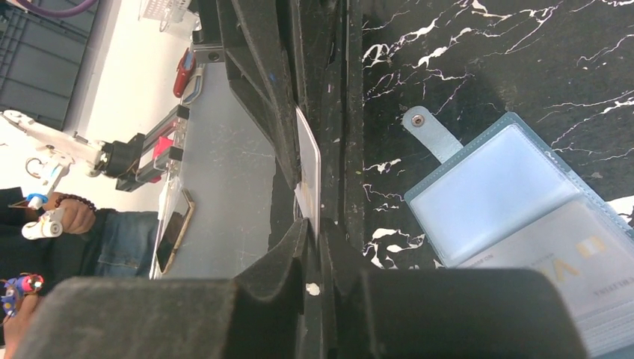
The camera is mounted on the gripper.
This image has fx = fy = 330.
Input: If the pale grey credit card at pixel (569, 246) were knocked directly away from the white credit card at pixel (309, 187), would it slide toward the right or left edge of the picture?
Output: Right
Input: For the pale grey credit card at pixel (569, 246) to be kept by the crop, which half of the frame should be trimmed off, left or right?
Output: Left
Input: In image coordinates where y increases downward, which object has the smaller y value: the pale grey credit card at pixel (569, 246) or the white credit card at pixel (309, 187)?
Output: The white credit card
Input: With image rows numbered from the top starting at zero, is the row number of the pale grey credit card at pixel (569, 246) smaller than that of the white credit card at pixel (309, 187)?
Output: No
